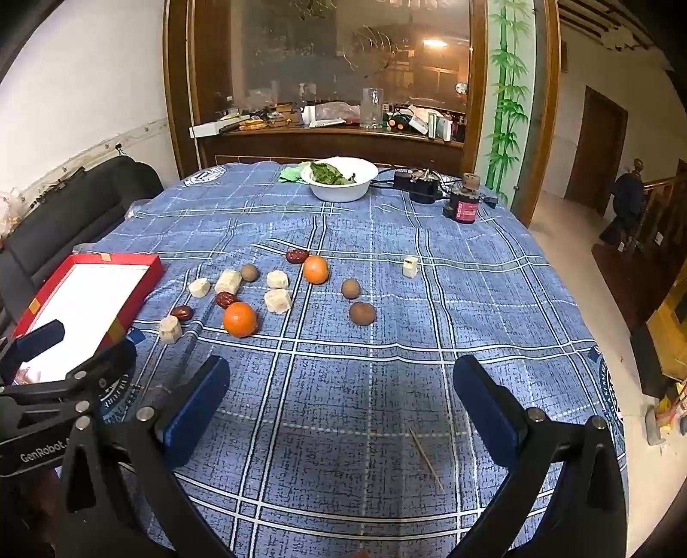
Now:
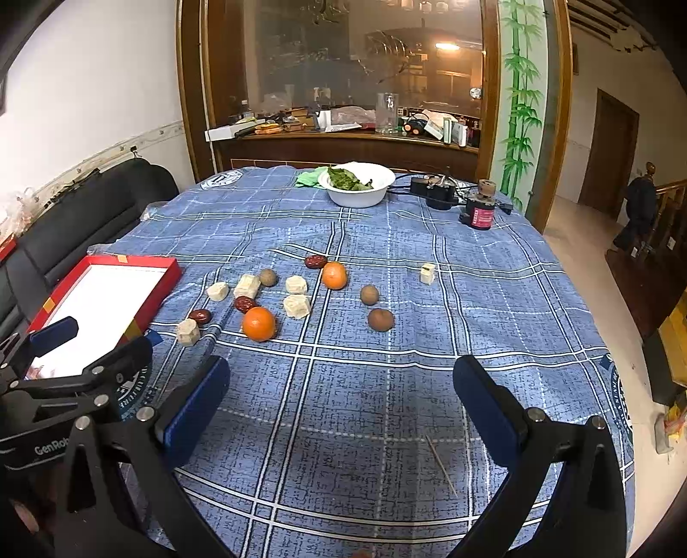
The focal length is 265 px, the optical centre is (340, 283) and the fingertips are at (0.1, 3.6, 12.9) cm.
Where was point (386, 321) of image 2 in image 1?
[368, 315]
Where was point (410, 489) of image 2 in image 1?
[396, 485]
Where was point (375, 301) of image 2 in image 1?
[357, 295]
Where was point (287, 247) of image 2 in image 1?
[269, 241]
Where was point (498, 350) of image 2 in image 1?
[483, 343]
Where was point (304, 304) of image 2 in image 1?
[285, 299]
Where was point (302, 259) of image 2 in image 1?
[283, 254]
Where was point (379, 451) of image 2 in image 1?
[362, 447]
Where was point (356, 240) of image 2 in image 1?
[338, 234]
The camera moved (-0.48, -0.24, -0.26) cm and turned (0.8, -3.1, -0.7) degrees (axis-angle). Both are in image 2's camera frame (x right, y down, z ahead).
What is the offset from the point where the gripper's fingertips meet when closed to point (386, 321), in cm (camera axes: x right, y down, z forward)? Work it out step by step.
In image 1: (368, 315)
Lens distortion: small
With the camera's turn undone = (368, 315) rotated by (-0.8, 3.1, 0.7) degrees = (382, 319)
Shift in x = 382 - 386 = -4 px, too small to triangulate
Estimated depth ≈ 24.1 cm
Right of the camera ≈ 4.3 cm
Down from the camera ≈ 3.6 cm
Offset = (right, down, depth) - fingertips = (4.3, 3.6, 24.1) - (0.1, 3.6, 12.9) = (4.2, 0.0, 11.2) cm
Between the fingers? no
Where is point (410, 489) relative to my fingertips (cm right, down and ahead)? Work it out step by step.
In image 1: (396, 485)
Lens distortion: too large to triangulate
Estimated depth ≈ 13.3 cm
Right of the camera ≈ 4.7 cm
Down from the camera ≈ 13.8 cm
Offset = (right, down, depth) - fingertips = (4.7, 13.8, 13.3) - (0.1, 3.6, 12.9) = (4.6, 10.2, 0.4) cm
Between the fingers? no
